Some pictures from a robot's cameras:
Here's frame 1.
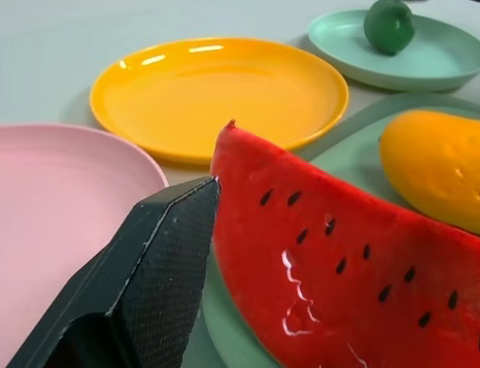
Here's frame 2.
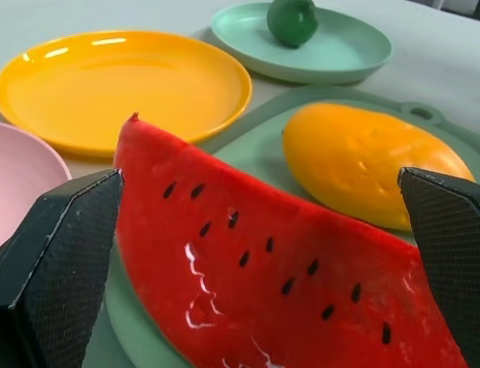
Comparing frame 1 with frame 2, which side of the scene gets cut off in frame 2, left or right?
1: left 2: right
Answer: 1: left
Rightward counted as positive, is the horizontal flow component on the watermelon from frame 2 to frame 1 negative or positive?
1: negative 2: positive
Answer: 2: positive
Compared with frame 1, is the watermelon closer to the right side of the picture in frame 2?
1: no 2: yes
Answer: 1: no
